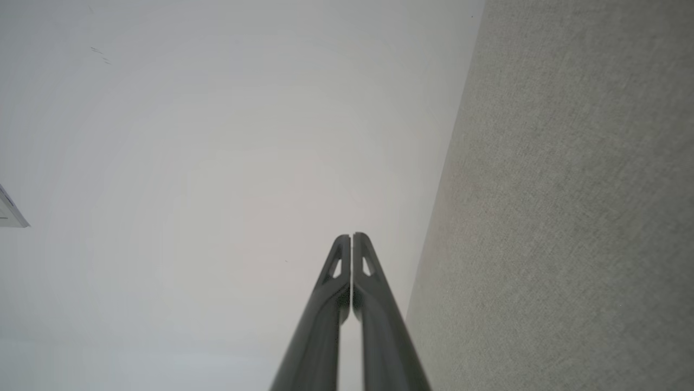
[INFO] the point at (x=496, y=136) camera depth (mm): 256
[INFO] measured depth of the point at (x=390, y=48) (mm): 488
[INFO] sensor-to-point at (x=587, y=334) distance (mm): 155
